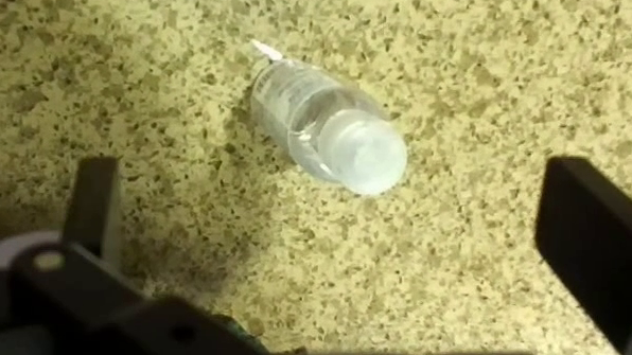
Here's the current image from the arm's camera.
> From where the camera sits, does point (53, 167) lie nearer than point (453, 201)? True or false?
True.
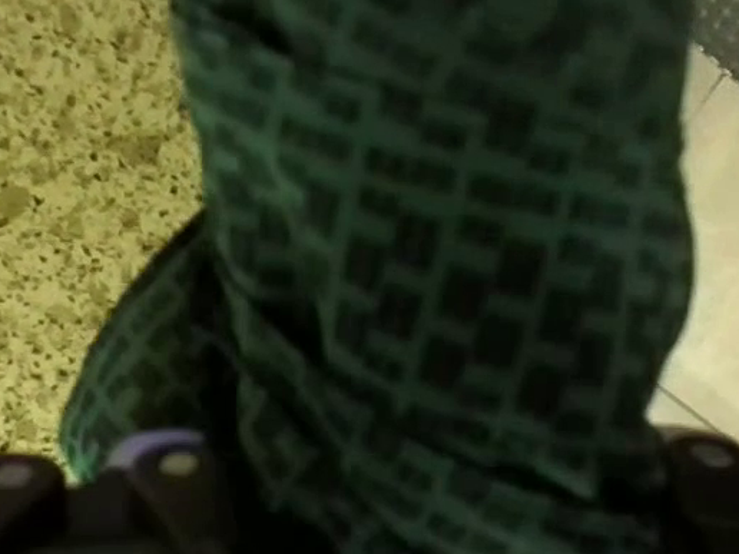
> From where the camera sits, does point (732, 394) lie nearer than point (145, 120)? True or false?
False.
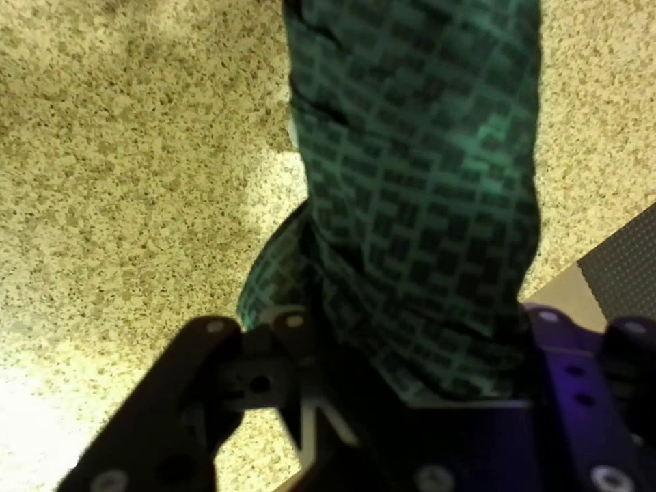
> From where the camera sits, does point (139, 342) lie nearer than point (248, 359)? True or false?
False.
